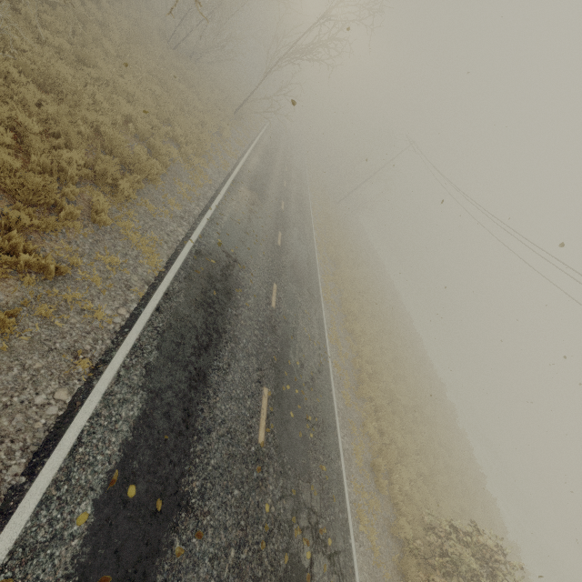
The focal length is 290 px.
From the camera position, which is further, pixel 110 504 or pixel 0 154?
pixel 0 154

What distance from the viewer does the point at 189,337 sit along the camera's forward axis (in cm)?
691

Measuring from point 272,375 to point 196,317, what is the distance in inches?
109

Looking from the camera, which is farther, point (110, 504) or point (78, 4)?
point (78, 4)

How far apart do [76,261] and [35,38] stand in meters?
8.43

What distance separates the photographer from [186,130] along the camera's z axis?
522 inches

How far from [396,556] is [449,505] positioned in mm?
7317

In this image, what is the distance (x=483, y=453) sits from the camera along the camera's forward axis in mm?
29156

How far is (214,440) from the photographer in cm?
587

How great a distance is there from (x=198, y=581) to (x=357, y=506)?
5.88 m

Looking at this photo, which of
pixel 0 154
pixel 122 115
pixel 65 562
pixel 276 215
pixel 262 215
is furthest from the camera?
pixel 276 215

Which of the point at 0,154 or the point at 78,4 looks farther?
the point at 78,4

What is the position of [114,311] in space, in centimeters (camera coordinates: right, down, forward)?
(-365, 42, 601)

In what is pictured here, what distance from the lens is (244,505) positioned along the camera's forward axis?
5594 mm

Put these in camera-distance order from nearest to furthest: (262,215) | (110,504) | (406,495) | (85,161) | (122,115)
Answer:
(110,504) → (85,161) → (122,115) → (406,495) → (262,215)

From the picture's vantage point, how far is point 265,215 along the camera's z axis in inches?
614

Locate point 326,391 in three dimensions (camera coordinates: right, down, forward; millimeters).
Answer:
(1272, 3650, 10570)

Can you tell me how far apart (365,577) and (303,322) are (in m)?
7.73

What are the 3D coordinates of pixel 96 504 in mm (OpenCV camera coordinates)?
(-2677, 2940, 4012)

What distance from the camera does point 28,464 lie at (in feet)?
12.6

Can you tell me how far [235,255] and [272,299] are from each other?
2.13 m

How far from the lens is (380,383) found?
14.6 meters

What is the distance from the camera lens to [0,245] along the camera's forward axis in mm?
4863
